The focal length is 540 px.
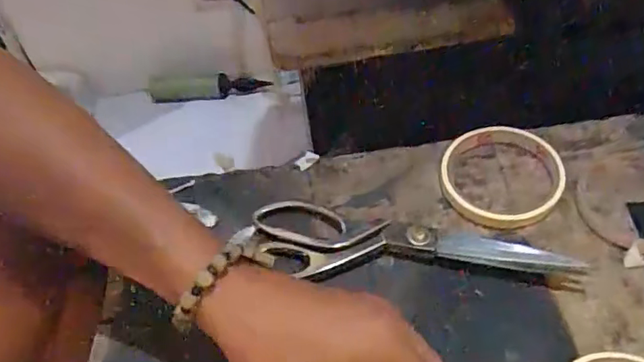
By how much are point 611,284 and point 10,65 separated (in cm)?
39.5

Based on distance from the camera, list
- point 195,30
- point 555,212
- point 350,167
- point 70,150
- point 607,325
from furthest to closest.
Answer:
point 195,30 → point 350,167 → point 555,212 → point 607,325 → point 70,150

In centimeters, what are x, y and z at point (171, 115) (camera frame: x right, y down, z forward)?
(-32.1, -13.9, 114.7)

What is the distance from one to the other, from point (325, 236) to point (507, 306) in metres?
0.13

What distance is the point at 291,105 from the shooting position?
43.43 inches

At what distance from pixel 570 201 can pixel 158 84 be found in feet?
3.11

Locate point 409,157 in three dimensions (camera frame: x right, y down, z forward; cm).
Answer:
(7.2, -2.0, 44.3)

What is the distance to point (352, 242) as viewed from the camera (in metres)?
0.38

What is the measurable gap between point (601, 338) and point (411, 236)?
0.13 m

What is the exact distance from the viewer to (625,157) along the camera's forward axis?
41.7cm

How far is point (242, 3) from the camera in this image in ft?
3.48

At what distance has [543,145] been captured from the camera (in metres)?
0.42

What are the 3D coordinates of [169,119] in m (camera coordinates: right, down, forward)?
(-0.325, -0.130, 1.150)

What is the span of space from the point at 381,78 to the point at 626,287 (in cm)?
31.2

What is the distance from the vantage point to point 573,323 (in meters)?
0.34

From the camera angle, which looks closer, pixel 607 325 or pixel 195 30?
pixel 607 325

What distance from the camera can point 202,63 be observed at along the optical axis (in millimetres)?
1249

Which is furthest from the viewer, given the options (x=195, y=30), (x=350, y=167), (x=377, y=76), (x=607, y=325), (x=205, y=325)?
(x=195, y=30)

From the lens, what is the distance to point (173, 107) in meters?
1.15

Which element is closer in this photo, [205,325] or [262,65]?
[205,325]

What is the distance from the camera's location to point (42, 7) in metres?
1.21

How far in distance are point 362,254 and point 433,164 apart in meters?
0.11

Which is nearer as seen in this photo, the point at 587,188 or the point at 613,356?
the point at 613,356
